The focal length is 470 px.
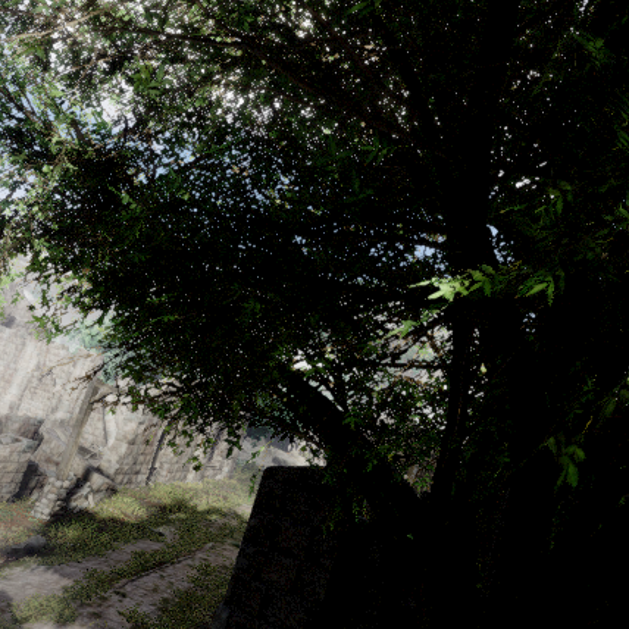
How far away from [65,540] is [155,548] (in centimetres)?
295

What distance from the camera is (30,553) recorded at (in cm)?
1175

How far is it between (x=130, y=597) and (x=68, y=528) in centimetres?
397

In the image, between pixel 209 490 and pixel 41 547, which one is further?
pixel 209 490

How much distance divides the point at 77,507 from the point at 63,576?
5.98 metres

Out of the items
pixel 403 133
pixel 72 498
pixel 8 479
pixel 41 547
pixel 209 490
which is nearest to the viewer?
pixel 403 133

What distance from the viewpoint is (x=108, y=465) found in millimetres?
20385

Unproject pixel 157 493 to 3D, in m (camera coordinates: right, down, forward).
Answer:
(-7.66, 8.67, 21.92)

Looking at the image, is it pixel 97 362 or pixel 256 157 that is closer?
pixel 256 157

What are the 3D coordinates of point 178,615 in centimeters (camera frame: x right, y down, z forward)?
(-332, 726, 1090)

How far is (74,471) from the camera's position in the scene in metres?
19.1

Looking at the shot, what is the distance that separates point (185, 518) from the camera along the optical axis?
1947 centimetres

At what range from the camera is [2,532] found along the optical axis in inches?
479

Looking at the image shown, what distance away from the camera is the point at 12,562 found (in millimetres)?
11015

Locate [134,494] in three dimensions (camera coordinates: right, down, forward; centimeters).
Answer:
(-832, 826, 2062)

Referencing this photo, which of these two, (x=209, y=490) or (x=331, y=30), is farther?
(x=209, y=490)

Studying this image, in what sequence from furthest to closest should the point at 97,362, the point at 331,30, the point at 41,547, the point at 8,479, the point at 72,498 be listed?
the point at 97,362
the point at 72,498
the point at 8,479
the point at 41,547
the point at 331,30

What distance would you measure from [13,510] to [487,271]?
18.0 m

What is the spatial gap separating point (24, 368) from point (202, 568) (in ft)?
81.8

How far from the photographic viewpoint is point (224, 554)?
16279 millimetres

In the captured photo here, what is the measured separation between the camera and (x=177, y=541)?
16.1m

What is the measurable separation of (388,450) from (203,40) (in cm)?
254

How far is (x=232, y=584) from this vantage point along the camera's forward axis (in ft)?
21.0
